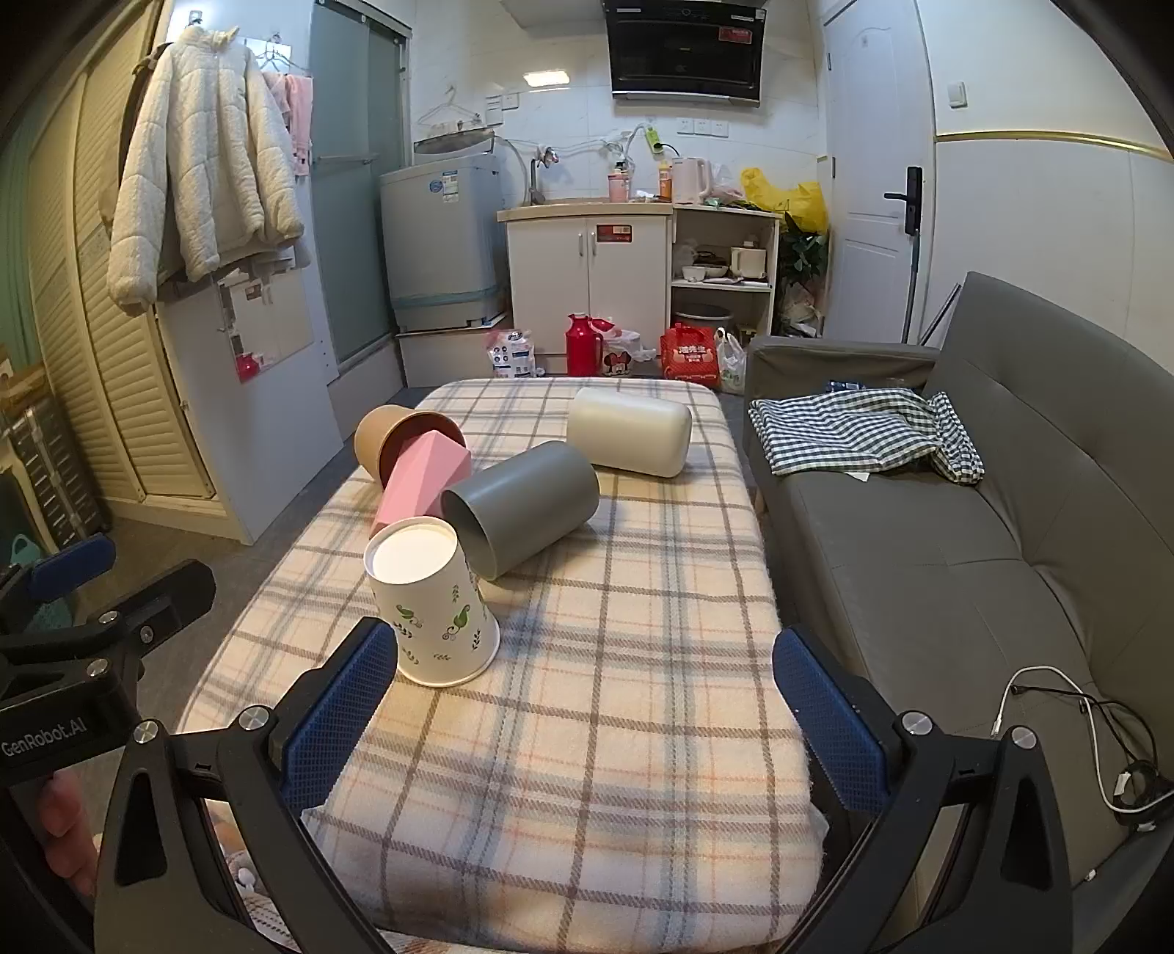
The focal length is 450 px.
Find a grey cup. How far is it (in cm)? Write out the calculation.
Location: (522, 511)
Opposite edges: (497, 463), (549, 545)
Apparent span = √((549 - 497)² + (545 - 463)²) = 97 px
True span ≈ 6.8 cm
Depth = focal length · true span / apparent span = 450 · 6.8 / 97 = 31.5 cm
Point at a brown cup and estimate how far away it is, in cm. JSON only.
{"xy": [400, 432], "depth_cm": 35.1}
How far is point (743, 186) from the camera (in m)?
1.708
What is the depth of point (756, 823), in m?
0.164
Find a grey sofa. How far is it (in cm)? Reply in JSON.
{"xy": [954, 527], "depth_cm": 62.3}
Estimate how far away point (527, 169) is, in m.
1.844
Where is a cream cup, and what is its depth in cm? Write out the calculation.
Location: (631, 432)
Opposite edges: (567, 420), (690, 442)
Apparent span = √((690 - 567)² + (442 - 420)²) = 125 px
True span ≈ 11.0 cm
Depth = focal length · true span / apparent span = 450 · 11.0 / 125 = 39.6 cm
